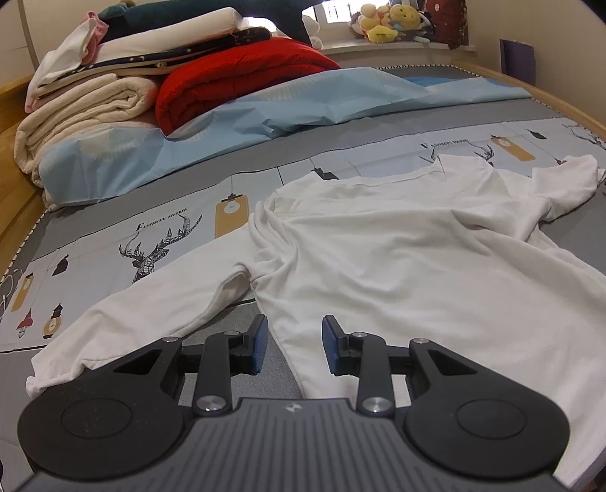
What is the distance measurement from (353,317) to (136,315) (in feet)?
0.96

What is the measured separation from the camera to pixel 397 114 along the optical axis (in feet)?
2.18

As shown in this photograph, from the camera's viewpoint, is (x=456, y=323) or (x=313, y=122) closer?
(x=456, y=323)

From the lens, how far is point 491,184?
1.202 feet

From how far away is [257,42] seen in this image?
0.68m

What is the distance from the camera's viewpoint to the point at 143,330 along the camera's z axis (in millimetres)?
327

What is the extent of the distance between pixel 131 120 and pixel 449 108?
962mm

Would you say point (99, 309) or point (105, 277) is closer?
point (99, 309)

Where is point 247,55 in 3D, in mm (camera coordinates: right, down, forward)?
(-132, -541, 624)

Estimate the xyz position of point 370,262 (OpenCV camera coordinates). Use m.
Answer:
(0.085, 0.010, 0.315)

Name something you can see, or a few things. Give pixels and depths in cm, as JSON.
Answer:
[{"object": "white long-sleeved shirt", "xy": [398, 257], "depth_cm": 31.6}, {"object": "bed", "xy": [114, 234], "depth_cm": 53.3}, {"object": "red quilt", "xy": [234, 76], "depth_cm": 64.8}]

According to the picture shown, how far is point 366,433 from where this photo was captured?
5.0 centimetres

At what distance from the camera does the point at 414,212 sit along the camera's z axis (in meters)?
0.35

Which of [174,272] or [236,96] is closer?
[174,272]

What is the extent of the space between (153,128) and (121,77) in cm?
23.2

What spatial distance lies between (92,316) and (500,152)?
2.758 ft

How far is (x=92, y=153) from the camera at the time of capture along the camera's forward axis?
2.026 feet

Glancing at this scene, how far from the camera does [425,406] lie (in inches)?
2.19
